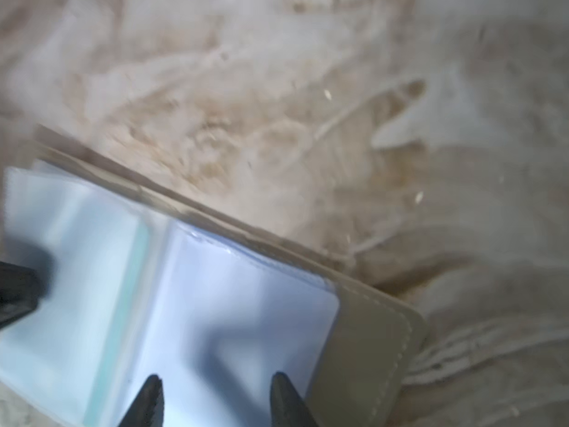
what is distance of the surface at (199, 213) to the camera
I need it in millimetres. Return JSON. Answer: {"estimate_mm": 110}
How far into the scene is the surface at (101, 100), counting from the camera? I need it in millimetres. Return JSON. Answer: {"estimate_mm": 112}
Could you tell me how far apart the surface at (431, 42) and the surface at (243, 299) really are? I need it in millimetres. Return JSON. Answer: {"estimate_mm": 92}
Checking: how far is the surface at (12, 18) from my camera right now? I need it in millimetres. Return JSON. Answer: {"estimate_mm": 114}
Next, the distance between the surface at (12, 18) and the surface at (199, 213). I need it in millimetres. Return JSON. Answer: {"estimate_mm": 119}
